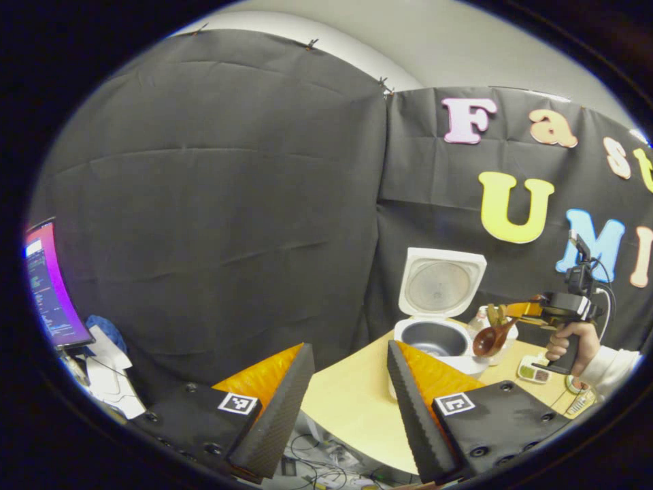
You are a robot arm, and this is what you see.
**Question:** camera to the surface at (210, 280) distance pls
Measure in centimeters.
**Answer:** 68.5

**Question:** Which of the surface at (389, 272) and the surface at (222, 256) is at the greater distance from the camera?
**Answer:** surface at (389, 272)

**Question:** Could you work out the distance between the surface at (389, 272) and the surface at (477, 365), in centimeters?
**Answer:** 87.6

**Question:** Quick check: how far is the surface at (470, 228) from the surface at (332, 194), in centimeters?
**Answer:** 70.3

**Question:** Tell me how far it is between the surface at (222, 256) and the surface at (536, 284). Measure in centimeters.
**Answer:** 133.9

